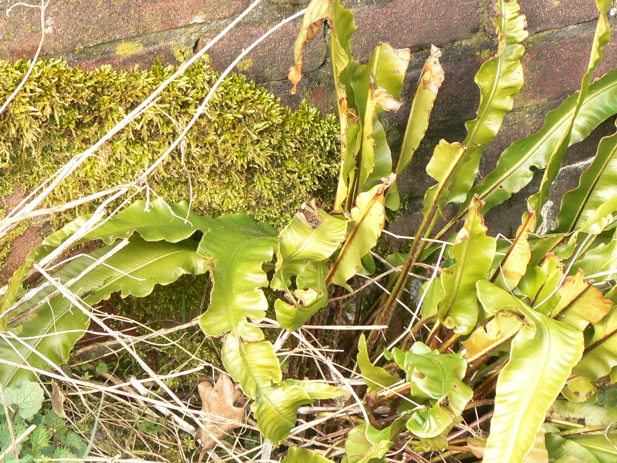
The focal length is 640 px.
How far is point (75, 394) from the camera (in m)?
0.694
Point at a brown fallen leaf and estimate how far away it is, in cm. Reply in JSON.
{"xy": [218, 411], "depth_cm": 70.7}
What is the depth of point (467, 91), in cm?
75.3
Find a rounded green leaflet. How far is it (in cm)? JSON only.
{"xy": [25, 398], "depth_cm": 61.7}
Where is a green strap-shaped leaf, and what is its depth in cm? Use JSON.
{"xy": [234, 316], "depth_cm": 57.6}
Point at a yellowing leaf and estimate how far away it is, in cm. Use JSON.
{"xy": [370, 104], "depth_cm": 60.9}
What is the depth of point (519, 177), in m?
0.694
